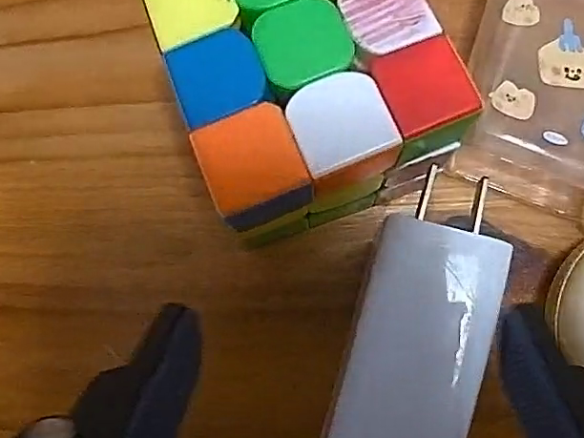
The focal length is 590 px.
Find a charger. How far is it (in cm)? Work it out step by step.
Position in the image: (426, 324)
Edges: (356, 317), (489, 354)
Size in pixels = √((489 - 356)² + (354 - 317)²) = 138 px
Physical size ≈ 2.6 cm
Distance = focal length · physical size / size in pixels = 590 · 2.6 / 138 = 11.1 cm
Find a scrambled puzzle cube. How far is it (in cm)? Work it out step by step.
Position in the image: (320, 83)
Edges: (184, 121), (439, 25)
Size in pixels = √((439 - 184)² + (121 - 25)²) = 272 px
Physical size ≈ 5.2 cm
Distance = focal length · physical size / size in pixels = 590 · 5.2 / 272 = 11.3 cm
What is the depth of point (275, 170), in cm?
10.3
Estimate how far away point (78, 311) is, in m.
0.145
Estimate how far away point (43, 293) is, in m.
0.146
